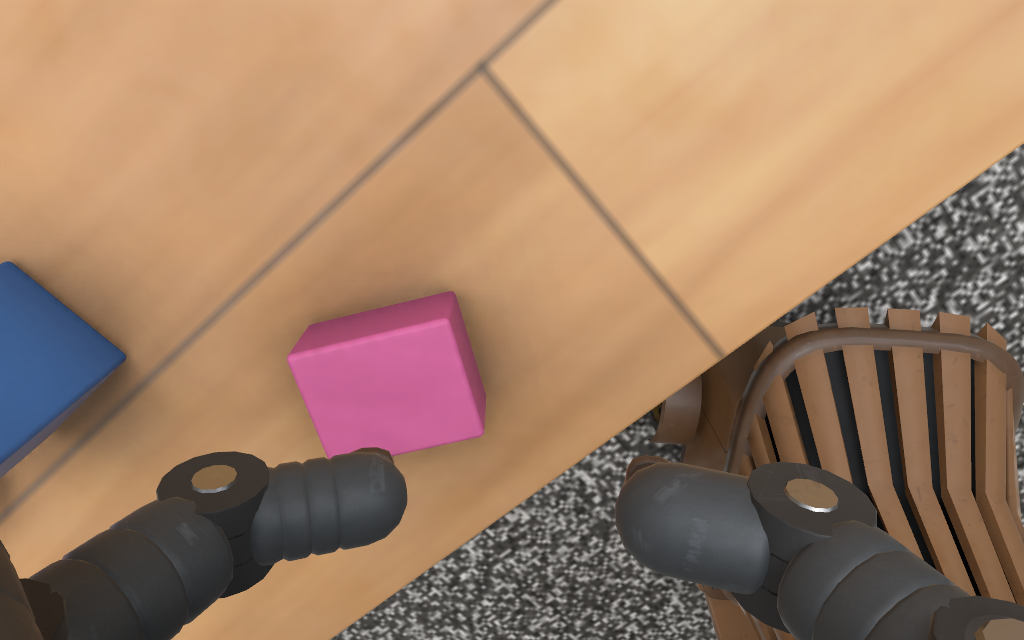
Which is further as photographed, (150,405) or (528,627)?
(528,627)

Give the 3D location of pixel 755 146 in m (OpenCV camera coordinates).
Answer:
(0.079, -0.056, 0.220)

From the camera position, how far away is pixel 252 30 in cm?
20.6

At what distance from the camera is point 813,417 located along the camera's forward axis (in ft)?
2.529

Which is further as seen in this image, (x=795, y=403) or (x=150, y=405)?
(x=795, y=403)

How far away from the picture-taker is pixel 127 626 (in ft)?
0.275

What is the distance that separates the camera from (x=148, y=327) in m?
0.243

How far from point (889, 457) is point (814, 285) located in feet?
2.102

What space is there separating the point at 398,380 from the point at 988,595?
2.391ft

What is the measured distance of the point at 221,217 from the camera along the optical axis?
22.8 centimetres

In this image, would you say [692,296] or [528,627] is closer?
[692,296]

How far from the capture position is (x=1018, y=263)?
1.036m

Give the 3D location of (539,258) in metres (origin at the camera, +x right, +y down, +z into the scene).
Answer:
(0.009, -0.021, 0.234)

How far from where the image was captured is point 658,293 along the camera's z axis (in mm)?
239

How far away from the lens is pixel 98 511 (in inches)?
10.75

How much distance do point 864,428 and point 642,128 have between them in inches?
26.54

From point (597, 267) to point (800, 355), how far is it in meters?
0.636

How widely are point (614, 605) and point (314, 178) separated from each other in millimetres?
1246

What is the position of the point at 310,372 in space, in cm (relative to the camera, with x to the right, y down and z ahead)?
(-6.5, 1.7, 21.9)

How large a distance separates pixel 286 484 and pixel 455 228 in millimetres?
138

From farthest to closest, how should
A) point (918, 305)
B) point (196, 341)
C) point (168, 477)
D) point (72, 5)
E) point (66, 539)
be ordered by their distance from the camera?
point (918, 305) > point (66, 539) > point (196, 341) > point (72, 5) > point (168, 477)

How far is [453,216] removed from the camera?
0.749 ft

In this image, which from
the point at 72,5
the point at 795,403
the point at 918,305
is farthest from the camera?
the point at 918,305
